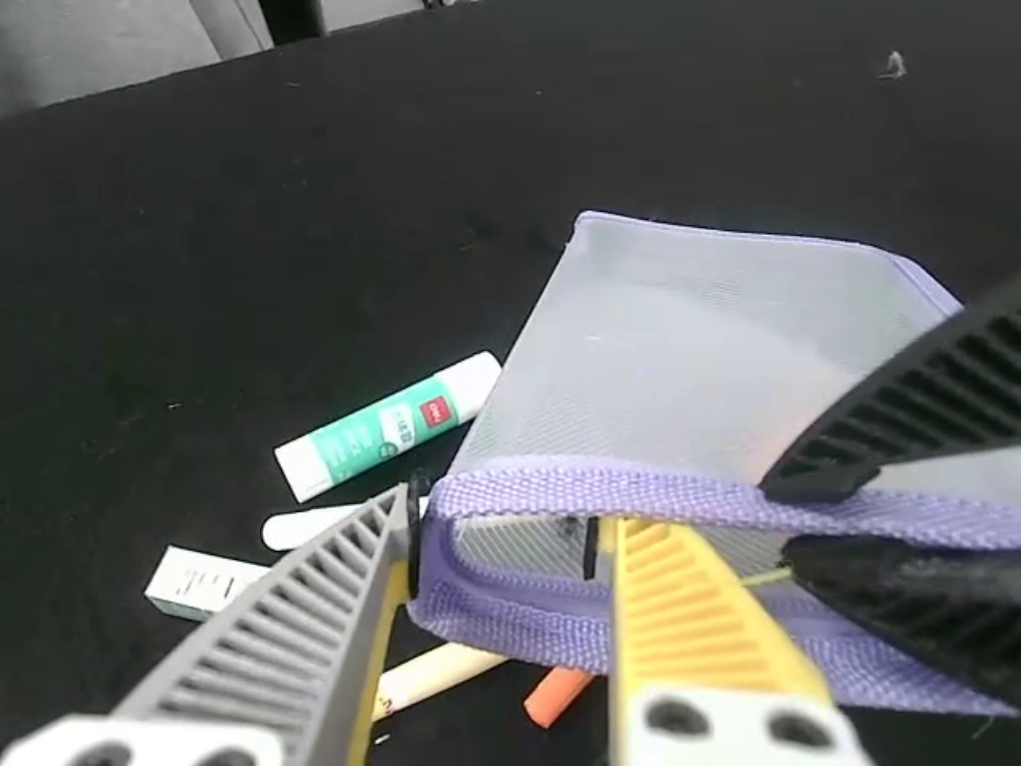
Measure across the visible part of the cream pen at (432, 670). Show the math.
Real span ~ 1.2 cm
Edge pixels: (425, 654), (442, 692)
Span in the image = sqrt((442 - 425)**2 + (692 - 654)**2) = 42 px
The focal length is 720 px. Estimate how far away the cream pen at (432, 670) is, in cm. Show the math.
Depth = focal length * real span / span in the image = 720 * 1.2 / 42 = 20.6 cm
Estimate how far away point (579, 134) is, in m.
0.390
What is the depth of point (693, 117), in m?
0.394
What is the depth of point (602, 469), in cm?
12.4
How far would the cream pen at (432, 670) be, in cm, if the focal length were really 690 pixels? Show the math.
Depth = focal length * real span / span in the image = 690 * 1.2 / 42 = 19.7 cm
